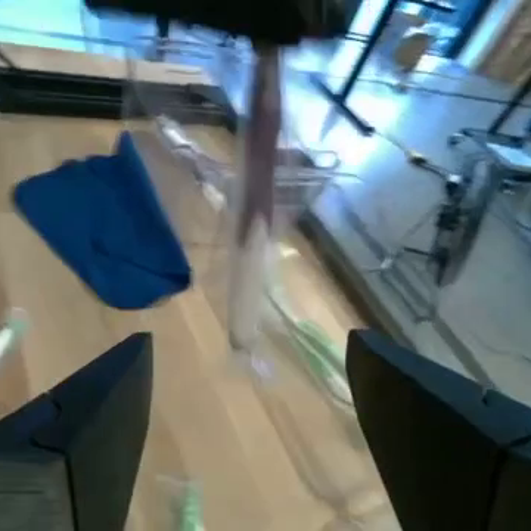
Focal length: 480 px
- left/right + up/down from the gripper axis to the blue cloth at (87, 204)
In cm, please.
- 13.5 centimetres to the left, then 5.3 centimetres down
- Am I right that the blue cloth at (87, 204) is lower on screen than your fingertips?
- no
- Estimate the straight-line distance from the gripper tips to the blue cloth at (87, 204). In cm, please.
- 39.2 centimetres
